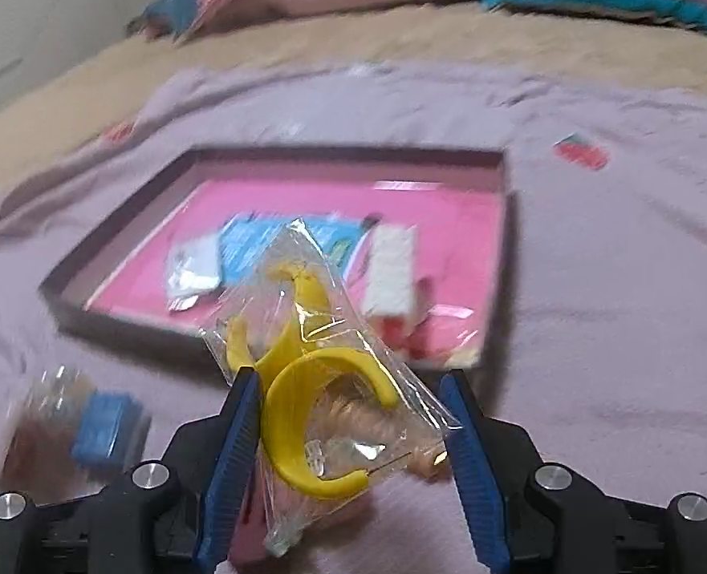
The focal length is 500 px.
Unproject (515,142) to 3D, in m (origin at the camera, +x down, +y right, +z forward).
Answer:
(-0.139, 0.157, 0.444)

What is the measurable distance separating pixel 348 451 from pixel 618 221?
1.011ft

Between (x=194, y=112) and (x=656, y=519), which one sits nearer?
(x=656, y=519)

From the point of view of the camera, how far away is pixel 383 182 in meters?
0.415

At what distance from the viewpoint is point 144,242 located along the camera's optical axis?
0.402 meters

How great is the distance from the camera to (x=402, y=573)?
0.589 feet

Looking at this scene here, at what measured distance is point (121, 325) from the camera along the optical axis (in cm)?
27.8

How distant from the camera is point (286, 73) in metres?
0.670

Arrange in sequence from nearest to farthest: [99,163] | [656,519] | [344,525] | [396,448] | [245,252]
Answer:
[656,519] → [396,448] → [344,525] → [245,252] → [99,163]

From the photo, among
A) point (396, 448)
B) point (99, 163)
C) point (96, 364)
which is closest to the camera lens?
point (396, 448)

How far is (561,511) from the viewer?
0.066 metres

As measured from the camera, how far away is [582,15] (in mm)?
936

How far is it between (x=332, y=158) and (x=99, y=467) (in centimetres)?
31.0

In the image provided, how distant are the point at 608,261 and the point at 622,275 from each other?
0.016 meters

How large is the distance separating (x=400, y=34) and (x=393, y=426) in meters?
0.949

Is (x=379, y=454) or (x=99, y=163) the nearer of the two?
(x=379, y=454)

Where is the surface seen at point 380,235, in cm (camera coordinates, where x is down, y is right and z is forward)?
(-3.1, 1.6, 29.2)

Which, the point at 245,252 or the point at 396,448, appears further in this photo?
the point at 245,252

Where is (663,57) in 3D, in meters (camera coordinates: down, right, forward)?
(-0.399, 0.552, 0.677)

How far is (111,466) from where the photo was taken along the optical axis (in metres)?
0.222

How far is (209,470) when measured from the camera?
7.8 cm

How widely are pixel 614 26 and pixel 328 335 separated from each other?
3.566ft

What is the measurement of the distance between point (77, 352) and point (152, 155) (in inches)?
11.08
